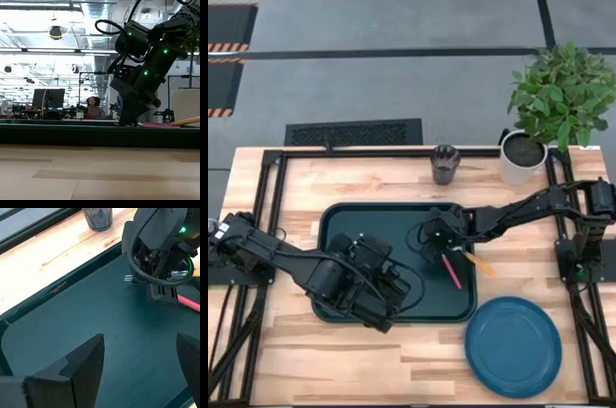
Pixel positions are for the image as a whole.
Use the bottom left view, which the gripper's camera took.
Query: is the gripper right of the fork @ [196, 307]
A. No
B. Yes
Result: A. No
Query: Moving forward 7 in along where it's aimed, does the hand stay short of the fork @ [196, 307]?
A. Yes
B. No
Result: A. Yes
